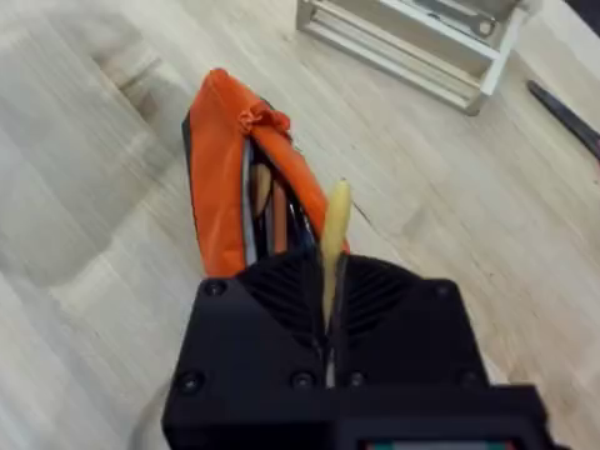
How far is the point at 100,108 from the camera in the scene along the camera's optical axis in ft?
1.290

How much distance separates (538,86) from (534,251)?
160 millimetres

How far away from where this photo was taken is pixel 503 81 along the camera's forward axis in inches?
16.87

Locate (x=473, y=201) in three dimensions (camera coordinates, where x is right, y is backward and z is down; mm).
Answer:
(155, -401, -21)

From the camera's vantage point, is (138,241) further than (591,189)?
No

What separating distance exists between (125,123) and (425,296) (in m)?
0.321

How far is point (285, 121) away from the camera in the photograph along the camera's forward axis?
12.19 inches

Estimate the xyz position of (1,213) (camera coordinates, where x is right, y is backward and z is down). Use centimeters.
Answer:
(-23.2, -36.9, -0.9)

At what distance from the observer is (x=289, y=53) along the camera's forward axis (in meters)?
0.418

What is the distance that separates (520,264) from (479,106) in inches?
5.68

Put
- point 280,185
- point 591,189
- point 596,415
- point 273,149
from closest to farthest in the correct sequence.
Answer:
point 273,149 < point 280,185 < point 596,415 < point 591,189

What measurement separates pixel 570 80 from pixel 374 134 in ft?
0.691

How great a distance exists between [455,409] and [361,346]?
42 millimetres

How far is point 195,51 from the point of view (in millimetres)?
411

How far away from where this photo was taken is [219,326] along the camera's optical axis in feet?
0.492

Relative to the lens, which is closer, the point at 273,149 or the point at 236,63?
the point at 273,149

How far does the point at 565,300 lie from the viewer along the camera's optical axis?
1.275 ft

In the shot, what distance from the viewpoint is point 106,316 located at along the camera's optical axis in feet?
1.178

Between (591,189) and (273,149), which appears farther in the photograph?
(591,189)

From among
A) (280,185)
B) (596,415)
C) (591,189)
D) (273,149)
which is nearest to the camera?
(273,149)

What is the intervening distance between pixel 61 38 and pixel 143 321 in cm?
25.4

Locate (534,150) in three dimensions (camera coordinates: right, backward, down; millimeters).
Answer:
(219, -416, -70)

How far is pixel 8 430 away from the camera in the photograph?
0.339 meters
